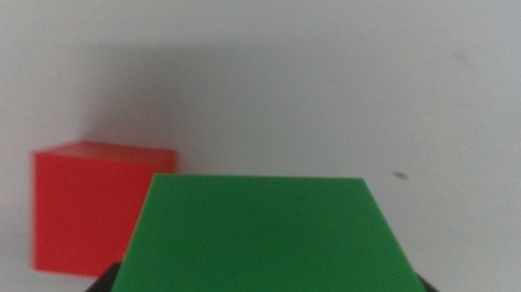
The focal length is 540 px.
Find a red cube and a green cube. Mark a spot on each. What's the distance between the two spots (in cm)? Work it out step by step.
Red cube: at (91, 176), depth: about 21.6 cm
Green cube: at (268, 288), depth: about 9.0 cm
Gap across the image: about 6.1 cm
Depth gap = 21.6 - 9.0 = 12.6 cm
Total distance = sqrt(gap across the image^2 + depth gap^2) = sqrt(6.1^2 + 12.6^2) = 14.0 cm
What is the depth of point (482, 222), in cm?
25.1
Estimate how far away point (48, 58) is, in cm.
26.3
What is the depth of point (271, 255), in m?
0.102
